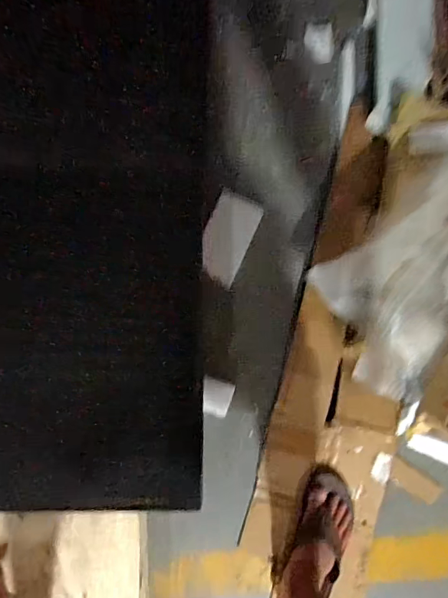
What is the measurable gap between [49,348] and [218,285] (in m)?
0.34

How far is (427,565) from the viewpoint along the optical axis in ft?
2.95

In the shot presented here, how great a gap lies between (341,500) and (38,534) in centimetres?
55.9

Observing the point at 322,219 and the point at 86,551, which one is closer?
the point at 86,551

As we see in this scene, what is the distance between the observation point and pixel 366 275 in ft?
2.61

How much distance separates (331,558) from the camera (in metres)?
0.81

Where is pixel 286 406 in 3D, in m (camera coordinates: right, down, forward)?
(0.125, 0.216, 0.873)

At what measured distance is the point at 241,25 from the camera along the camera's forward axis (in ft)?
3.00

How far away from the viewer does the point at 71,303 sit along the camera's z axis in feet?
2.62

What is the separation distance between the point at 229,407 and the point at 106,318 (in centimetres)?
29.6

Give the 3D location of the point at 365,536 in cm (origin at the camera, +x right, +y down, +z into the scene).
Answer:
(28.0, 47.1, 86.3)

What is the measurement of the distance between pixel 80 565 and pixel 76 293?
472mm

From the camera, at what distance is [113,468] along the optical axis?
2.562 ft

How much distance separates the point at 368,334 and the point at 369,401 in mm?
140

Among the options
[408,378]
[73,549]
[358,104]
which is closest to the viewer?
[73,549]

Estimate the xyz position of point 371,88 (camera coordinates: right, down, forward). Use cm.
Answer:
(31.3, -44.8, 92.5)

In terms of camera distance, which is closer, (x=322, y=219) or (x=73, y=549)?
(x=73, y=549)

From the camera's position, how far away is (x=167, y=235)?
0.86 metres

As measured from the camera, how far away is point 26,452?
76.6 centimetres

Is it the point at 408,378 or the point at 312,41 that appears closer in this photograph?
the point at 408,378

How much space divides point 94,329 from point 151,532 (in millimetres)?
405

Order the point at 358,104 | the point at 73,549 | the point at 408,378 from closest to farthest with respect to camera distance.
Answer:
the point at 73,549 → the point at 408,378 → the point at 358,104

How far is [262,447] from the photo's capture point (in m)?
0.87
